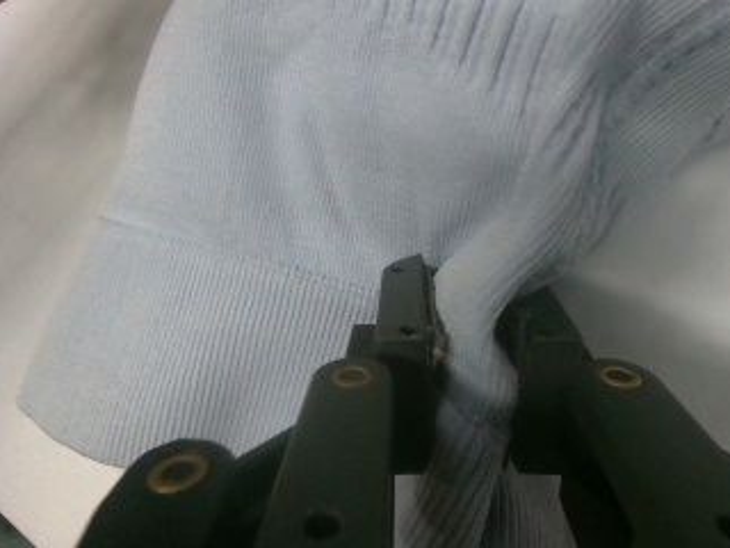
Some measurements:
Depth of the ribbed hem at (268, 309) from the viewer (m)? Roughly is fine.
It's 0.12 metres away.
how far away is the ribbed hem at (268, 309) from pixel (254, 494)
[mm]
Straight line: 63 millimetres.
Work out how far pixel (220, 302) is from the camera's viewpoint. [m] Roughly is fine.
That's 0.13 metres.
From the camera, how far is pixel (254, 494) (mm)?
I'd estimate 64 millimetres.
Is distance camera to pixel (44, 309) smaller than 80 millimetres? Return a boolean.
false
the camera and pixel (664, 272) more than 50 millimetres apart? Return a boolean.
true
